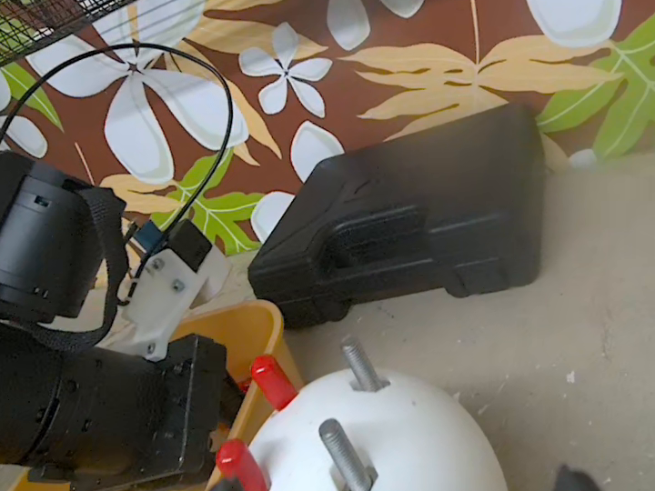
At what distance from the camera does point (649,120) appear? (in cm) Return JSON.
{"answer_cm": 51.8}
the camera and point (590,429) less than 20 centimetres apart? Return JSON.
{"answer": false}
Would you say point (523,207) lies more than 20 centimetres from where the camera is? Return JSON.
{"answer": true}
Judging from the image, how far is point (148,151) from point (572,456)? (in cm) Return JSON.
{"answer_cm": 57.0}
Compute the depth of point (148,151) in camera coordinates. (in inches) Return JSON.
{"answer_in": 28.9}
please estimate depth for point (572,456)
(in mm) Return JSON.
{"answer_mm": 319}
